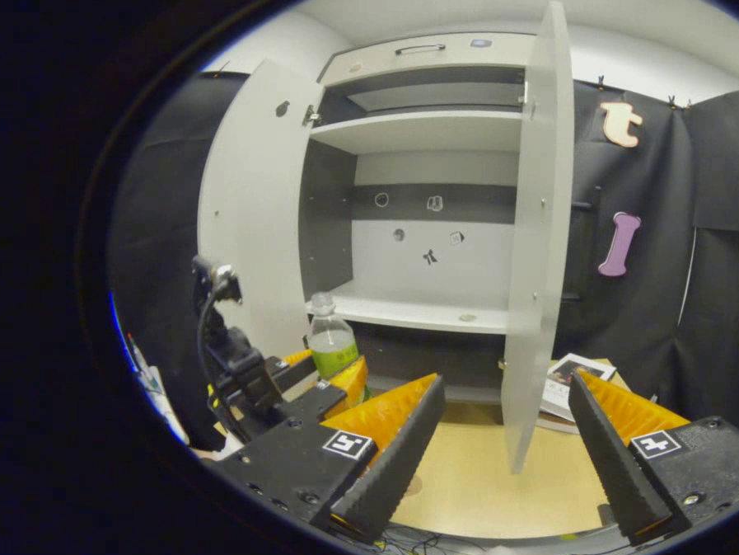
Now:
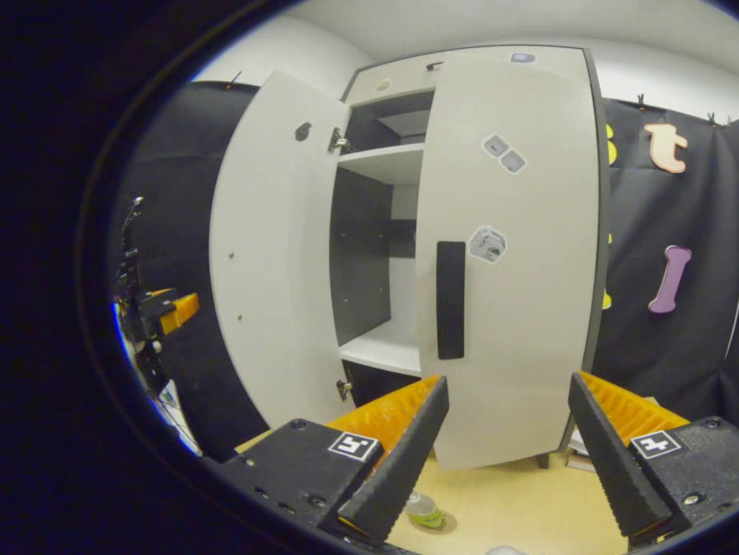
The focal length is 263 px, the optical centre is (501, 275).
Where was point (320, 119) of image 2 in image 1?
[298, 97]
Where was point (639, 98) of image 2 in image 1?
[600, 79]
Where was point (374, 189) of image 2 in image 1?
[340, 158]
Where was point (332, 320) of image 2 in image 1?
[299, 278]
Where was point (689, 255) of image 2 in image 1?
[638, 222]
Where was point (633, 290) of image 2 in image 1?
[580, 253]
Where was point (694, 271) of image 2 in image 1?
[644, 238]
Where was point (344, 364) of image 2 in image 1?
[310, 318]
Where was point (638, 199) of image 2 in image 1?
[588, 169]
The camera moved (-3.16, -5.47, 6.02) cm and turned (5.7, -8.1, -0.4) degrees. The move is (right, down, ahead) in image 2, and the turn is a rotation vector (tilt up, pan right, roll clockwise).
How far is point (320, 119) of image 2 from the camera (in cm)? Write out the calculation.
Match in image 1: (298, 97)
Lens distortion: too large to triangulate
Estimated depth ≈ 31.1 cm
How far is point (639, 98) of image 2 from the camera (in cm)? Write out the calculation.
Match in image 1: (600, 79)
Lens distortion: too large to triangulate
Estimated depth ≈ 75.2 cm
